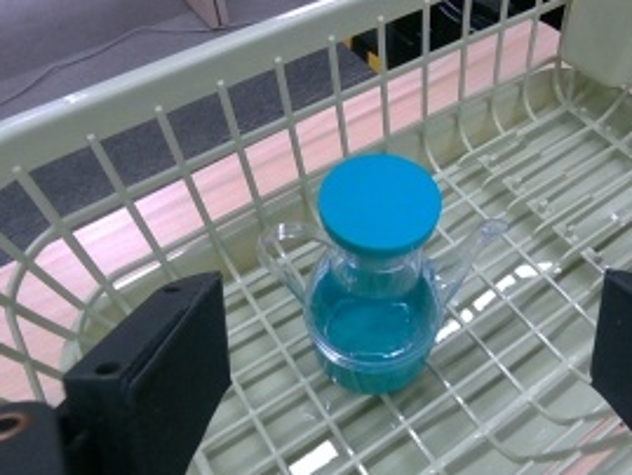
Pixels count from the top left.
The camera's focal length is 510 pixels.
Measured from the camera, is the lid closer or farther than the basket at column 494, row 457?
closer
Imagine someone sliding the basket at column 494, row 457 over to the lid. Right or left, in the image?
left
To reach the basket at column 494, row 457, which vertical direction in the picture must the lid travel?
down
Taking the basket at column 494, row 457 as the reference point, is the jug to the right or to the left in the picture?
left
